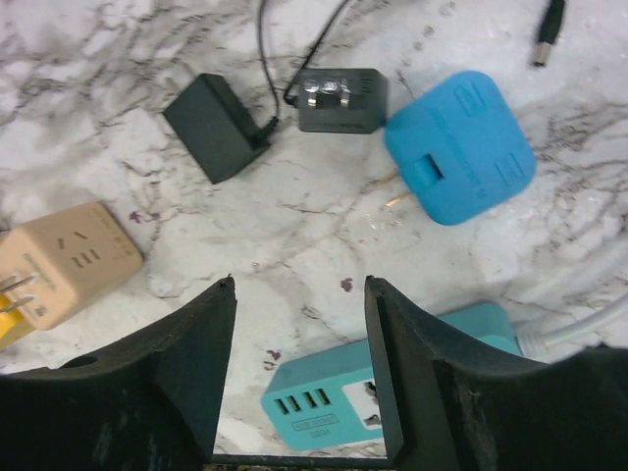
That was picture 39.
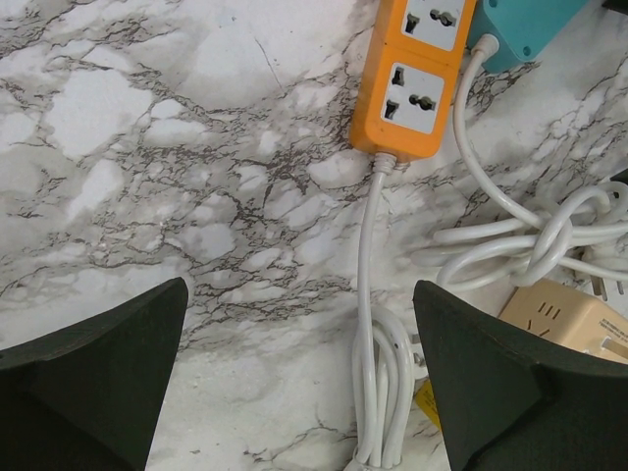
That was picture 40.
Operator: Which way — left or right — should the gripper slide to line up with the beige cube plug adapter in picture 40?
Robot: right
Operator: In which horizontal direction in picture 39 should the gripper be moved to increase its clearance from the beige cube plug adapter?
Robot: right
